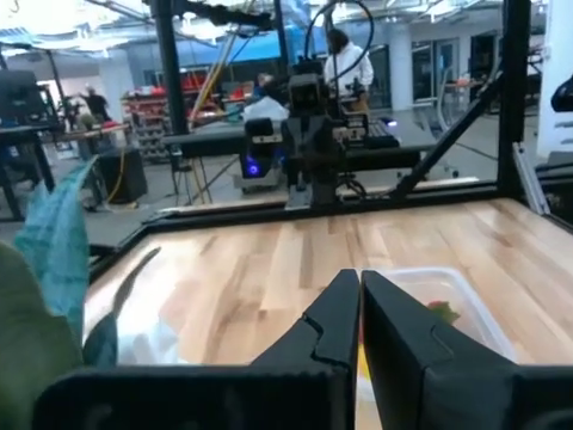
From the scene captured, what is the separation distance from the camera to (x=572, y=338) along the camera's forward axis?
357 millimetres

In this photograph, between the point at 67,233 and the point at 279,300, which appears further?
the point at 279,300

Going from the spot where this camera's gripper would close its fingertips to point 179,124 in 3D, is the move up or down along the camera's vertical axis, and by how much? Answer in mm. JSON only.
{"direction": "up", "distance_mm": 282}

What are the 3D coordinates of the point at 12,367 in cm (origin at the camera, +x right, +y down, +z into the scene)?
(-8.8, 4.9, 13.2)

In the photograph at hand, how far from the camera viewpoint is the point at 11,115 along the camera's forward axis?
3721 mm

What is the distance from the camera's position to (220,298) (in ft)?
1.739

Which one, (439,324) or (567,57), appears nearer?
(439,324)

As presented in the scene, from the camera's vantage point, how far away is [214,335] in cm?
45.3

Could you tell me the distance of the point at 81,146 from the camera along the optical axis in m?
4.065

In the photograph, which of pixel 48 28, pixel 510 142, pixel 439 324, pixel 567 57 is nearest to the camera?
pixel 439 324

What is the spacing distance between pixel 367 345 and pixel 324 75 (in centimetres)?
54.1

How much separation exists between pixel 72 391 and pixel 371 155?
1084mm

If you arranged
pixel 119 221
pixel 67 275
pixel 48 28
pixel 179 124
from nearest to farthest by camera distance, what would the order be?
pixel 67 275 < pixel 179 124 < pixel 119 221 < pixel 48 28

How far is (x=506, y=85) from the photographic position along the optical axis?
69.1 centimetres

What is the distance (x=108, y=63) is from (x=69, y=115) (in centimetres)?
79.3

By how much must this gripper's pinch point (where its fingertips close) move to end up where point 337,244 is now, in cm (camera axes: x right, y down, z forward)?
(6.6, 2.9, 53.9)

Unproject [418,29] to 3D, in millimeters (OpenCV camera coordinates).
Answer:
(1381, -1942, 3922)

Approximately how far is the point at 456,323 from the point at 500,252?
0.234 m

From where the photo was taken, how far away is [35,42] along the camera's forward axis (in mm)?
4470

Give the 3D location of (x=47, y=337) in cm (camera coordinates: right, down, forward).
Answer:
(-8.0, 4.1, 13.6)

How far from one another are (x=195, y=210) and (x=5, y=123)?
373.2cm

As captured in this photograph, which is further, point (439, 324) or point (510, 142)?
point (510, 142)

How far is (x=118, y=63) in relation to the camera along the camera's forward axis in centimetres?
449.5

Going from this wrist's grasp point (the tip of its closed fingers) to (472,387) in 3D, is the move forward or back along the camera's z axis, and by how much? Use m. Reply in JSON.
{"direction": "back", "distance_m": 0.067}

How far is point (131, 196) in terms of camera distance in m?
3.778

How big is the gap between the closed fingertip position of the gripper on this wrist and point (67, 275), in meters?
0.164

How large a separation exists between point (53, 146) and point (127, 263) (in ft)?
12.402
